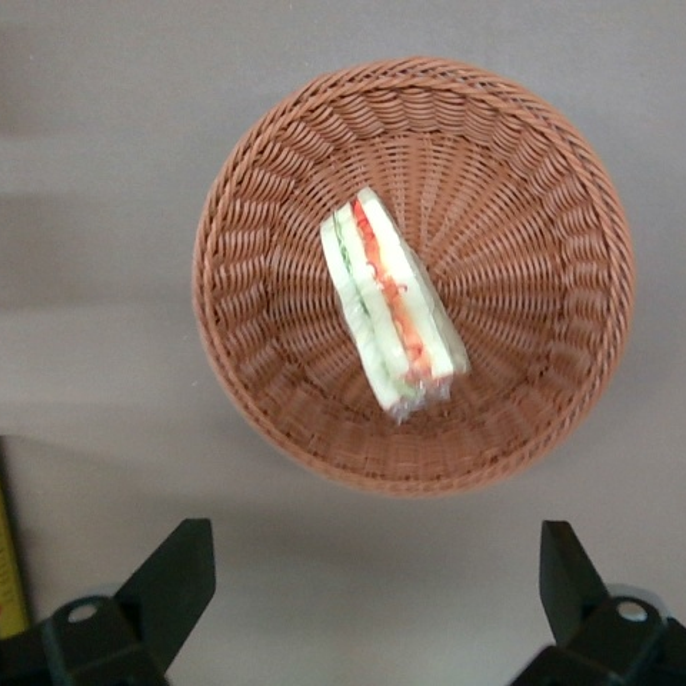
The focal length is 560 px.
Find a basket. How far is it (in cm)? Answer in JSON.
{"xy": [277, 199], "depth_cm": 38.7}
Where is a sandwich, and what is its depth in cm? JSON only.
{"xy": [392, 307], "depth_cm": 32.5}
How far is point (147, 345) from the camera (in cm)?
43.8
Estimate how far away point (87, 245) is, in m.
0.42
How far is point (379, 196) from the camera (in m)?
0.39
